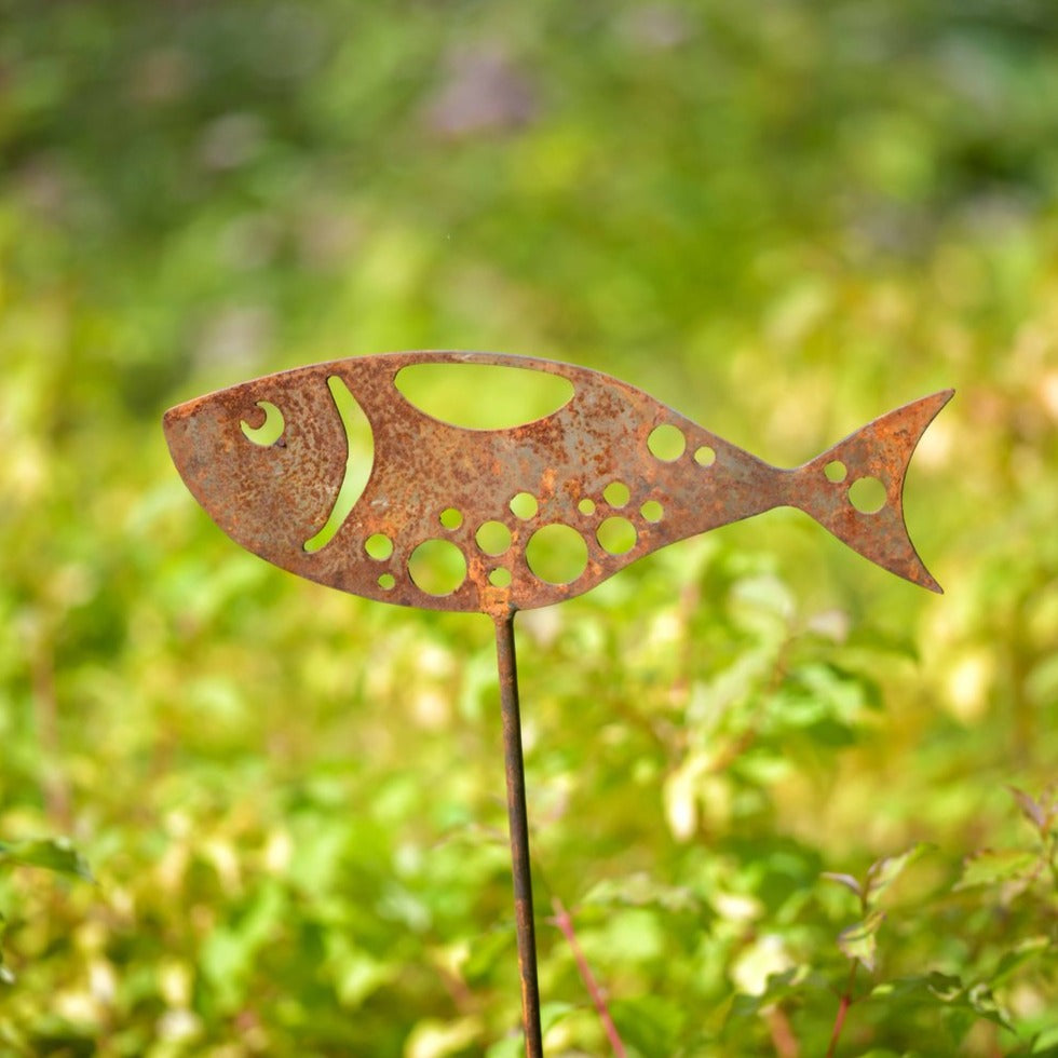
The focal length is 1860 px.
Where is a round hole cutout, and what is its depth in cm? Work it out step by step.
Position in the image: (557, 554)
Edges: (530, 537), (583, 570)
Size in the image = sqrt((583 - 530)^2 + (570 - 537)^2) = 62 px
Actual size ≈ 2.0 cm
Distance from the camera = focal length * actual size / size in the image = 1860 * 2.0 / 62 = 60.0 cm
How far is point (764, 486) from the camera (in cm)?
40.6
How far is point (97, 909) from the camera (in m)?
0.526
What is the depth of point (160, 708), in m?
0.573
